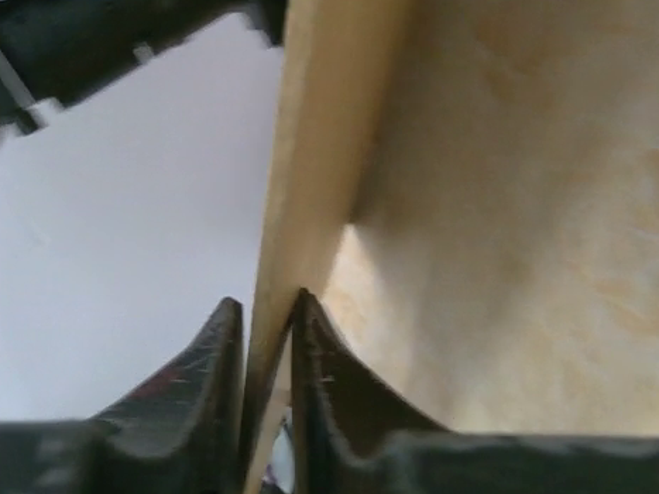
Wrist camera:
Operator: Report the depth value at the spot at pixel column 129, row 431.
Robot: 6.9 cm
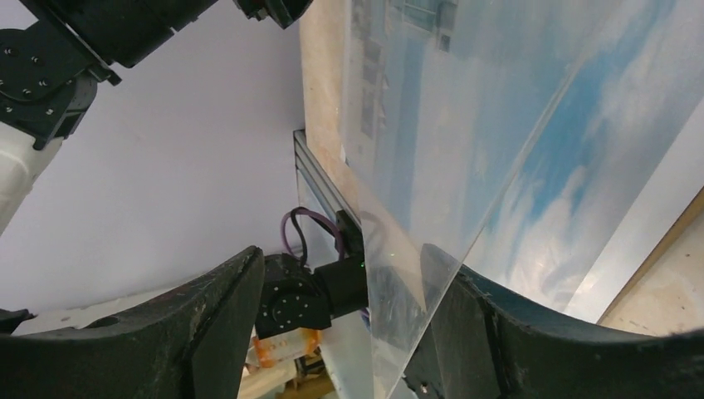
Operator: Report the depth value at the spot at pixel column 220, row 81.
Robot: 52.9 cm
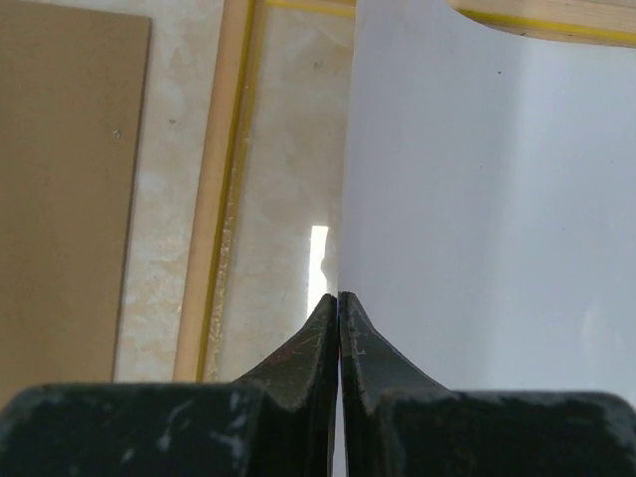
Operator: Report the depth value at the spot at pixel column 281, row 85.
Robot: 27.2 cm
